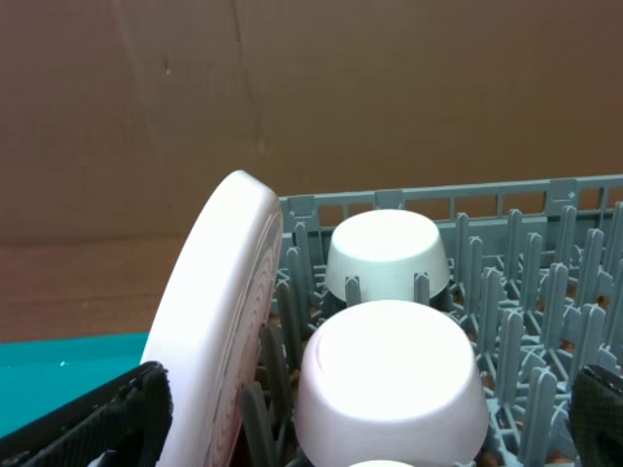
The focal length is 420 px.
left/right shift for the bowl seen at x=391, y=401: 1 centimeter to the right
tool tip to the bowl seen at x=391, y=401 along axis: 8 centimeters
